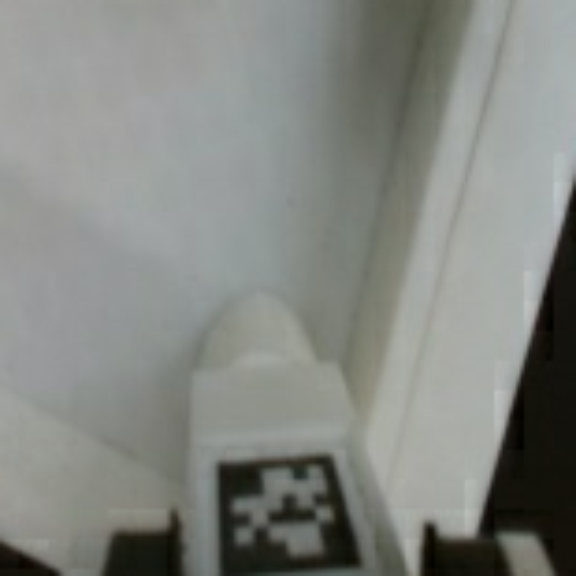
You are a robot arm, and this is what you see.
Are the camera and pixel column 354, row 57 separated by more than 30 cm?
A: No
B: Yes
A: No
I want to know how far pixel column 273, row 209 is from pixel column 429, row 139.
A: 15.4 cm
B: 6.4 cm
C: 9.9 cm
D: 4.1 cm
D: 4.1 cm
Checking: how far is pixel column 113, row 165 from my camera right now?
A: 4.7 cm
B: 2.7 cm
C: 8.2 cm
D: 14.4 cm
D: 14.4 cm
camera to pixel column 273, row 209 distance pls
A: 14.9 cm
B: 8.0 cm
A: 14.9 cm
